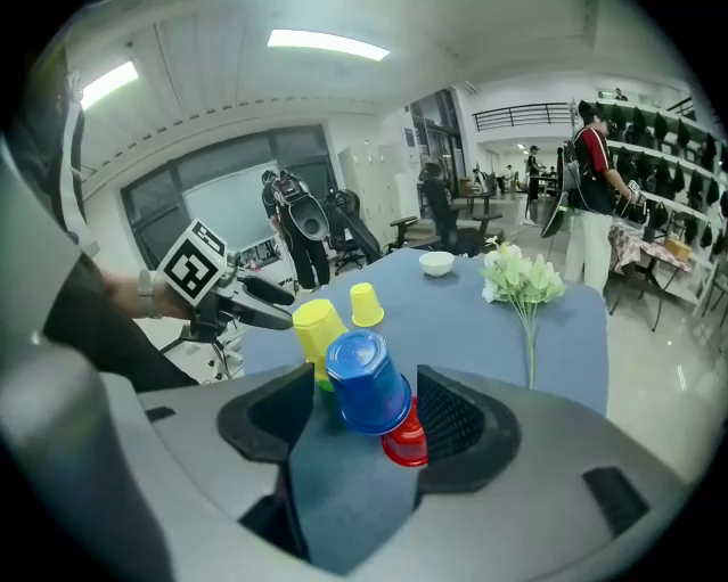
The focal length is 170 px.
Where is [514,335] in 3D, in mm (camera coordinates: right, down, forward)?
(269, 82, 246)

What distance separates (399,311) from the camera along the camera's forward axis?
38.9 cm

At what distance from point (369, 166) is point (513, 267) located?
304.6 centimetres

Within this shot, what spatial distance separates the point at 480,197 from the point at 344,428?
3.652 m

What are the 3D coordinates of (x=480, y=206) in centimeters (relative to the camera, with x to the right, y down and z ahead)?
(244.9, -175.4, 296.7)

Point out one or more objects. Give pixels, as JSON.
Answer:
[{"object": "blue cup", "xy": [367, 380]}, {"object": "red cup", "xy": [403, 444]}]

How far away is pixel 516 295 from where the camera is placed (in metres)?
0.290

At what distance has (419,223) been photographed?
3.364 m

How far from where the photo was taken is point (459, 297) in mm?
373

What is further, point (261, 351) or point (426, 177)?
point (426, 177)

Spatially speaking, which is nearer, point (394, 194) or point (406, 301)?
point (406, 301)

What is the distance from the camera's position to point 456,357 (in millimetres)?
254

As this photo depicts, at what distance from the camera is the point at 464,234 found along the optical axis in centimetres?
142.9

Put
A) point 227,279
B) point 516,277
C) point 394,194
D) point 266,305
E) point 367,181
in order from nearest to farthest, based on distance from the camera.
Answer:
1. point 227,279
2. point 266,305
3. point 516,277
4. point 367,181
5. point 394,194

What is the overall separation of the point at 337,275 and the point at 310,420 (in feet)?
7.930

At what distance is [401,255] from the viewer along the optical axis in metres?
0.666

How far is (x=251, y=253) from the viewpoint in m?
2.693

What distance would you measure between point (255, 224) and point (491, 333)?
10.679 ft
